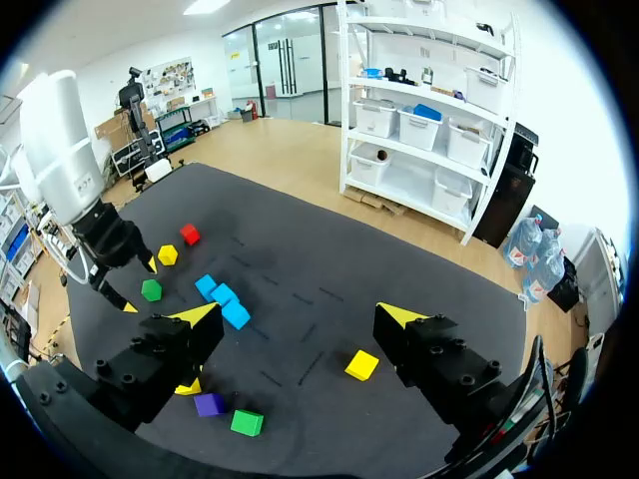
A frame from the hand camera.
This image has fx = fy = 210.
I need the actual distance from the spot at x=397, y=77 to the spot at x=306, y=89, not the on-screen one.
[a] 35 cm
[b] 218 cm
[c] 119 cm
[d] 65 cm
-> [b] 218 cm
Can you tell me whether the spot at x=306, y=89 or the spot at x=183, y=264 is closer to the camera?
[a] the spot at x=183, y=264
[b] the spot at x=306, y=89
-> [a] the spot at x=183, y=264
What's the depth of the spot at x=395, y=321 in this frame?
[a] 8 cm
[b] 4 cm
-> [a] 8 cm
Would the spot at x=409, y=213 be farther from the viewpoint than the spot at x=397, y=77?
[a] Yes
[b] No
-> [a] Yes
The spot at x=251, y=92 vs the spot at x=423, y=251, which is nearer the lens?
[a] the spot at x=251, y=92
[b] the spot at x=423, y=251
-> [b] the spot at x=423, y=251
